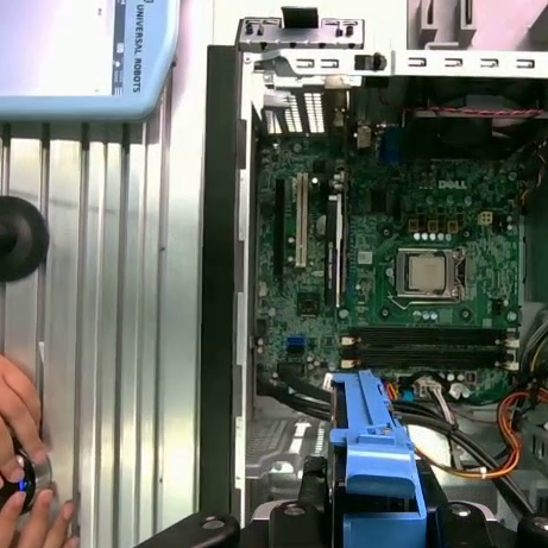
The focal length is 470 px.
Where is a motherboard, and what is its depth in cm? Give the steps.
Position in the image: (391, 254)
Edges: (257, 257), (521, 269)
Apparent size = sqrt((521 - 257)**2 + (269 - 257)**2) = 264 px
True size ~ 24.6 cm
Depth = focal length * true size / apparent size = 470 * 24.6 / 264 = 43.8 cm
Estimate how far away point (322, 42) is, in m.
0.322
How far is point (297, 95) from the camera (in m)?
0.346
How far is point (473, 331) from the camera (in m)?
0.431
